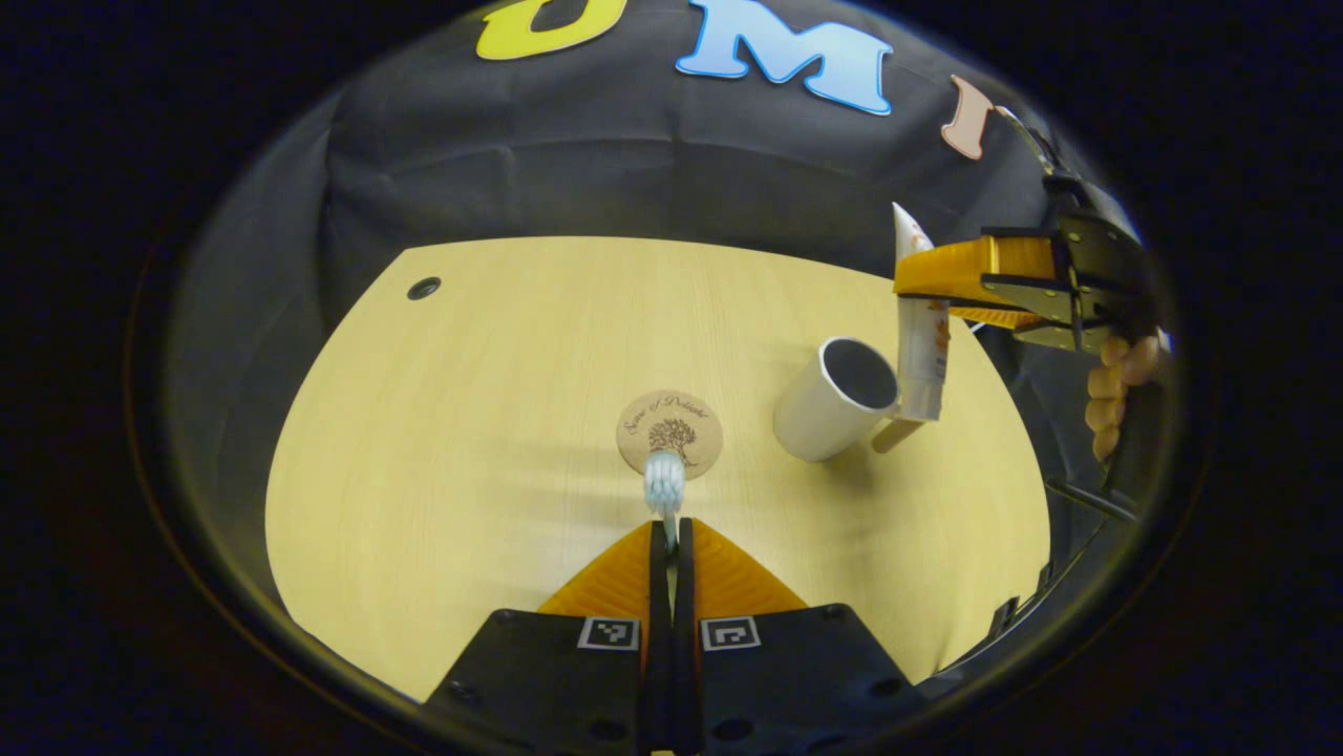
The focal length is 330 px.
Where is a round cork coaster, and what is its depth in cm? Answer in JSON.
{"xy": [668, 421], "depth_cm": 34.9}
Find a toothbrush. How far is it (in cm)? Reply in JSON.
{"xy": [664, 468], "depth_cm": 10.5}
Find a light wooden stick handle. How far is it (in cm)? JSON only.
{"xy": [893, 434], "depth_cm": 28.6}
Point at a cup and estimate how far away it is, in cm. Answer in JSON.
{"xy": [841, 395], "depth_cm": 25.1}
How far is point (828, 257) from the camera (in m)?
0.74
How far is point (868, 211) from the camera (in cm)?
62.0
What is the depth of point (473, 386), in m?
0.35
